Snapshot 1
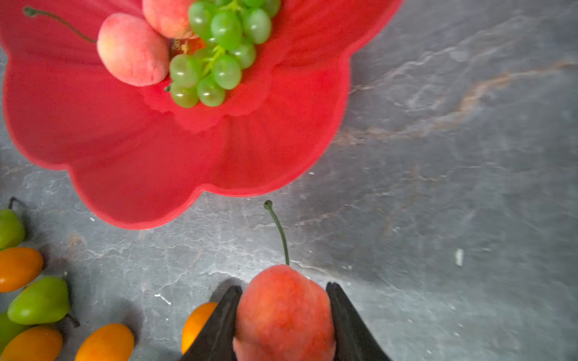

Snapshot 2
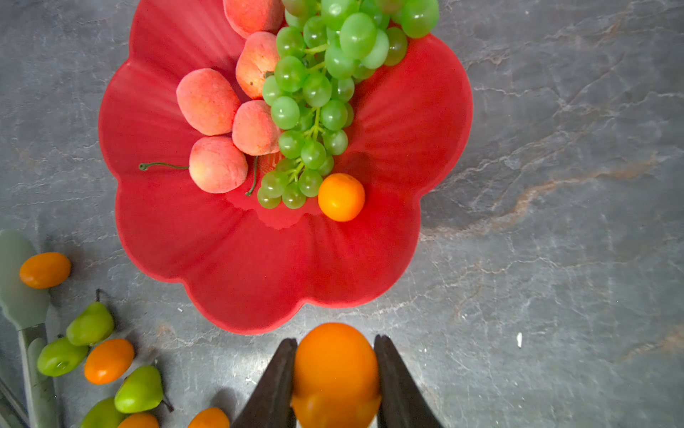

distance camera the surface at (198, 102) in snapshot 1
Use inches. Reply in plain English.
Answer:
Looks like 6.1 inches.
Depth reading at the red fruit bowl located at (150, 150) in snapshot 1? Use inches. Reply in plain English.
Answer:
5.6 inches.
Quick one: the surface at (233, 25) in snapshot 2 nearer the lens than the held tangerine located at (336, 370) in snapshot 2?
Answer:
Nope.
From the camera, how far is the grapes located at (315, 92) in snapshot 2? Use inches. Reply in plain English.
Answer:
Looks like 5.9 inches.
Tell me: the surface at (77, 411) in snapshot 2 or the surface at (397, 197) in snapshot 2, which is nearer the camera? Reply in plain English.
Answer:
That would be the surface at (397, 197) in snapshot 2.
